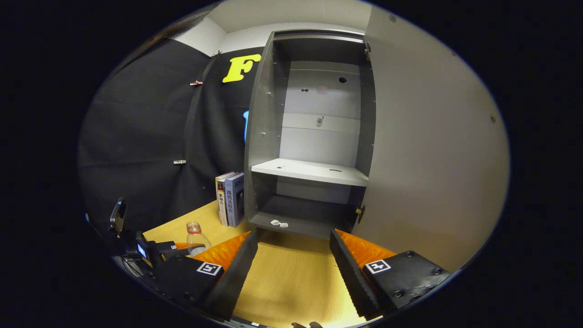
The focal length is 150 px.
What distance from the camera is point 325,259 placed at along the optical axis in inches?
15.85

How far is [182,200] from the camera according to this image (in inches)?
34.48

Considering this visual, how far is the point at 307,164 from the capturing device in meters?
0.527

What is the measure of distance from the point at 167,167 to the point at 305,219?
1.005 m

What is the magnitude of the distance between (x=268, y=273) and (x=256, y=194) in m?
0.308

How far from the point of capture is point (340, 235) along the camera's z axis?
0.408ft

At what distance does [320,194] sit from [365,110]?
0.467 metres

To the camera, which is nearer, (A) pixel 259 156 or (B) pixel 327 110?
(A) pixel 259 156

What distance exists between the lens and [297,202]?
63.8 centimetres

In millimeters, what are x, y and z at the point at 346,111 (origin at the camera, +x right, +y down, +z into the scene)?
(234, -276, 562)

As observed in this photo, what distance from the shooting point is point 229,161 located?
89.3cm

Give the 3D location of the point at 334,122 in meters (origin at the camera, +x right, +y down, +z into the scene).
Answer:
(0.179, -0.215, 0.575)

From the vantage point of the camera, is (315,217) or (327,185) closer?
(315,217)

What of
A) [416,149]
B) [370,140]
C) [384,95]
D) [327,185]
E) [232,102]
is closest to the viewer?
[416,149]

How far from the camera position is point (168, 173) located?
77.7cm

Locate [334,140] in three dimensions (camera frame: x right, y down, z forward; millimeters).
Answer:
(179, -128, 587)

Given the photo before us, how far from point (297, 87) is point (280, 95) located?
0.125m

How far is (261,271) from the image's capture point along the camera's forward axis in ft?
1.091

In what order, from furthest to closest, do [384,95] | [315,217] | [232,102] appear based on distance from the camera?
[232,102] → [315,217] → [384,95]

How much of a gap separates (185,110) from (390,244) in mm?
1346

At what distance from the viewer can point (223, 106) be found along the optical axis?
84.7 centimetres

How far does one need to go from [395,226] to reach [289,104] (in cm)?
63.9

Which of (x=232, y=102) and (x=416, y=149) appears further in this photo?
(x=232, y=102)
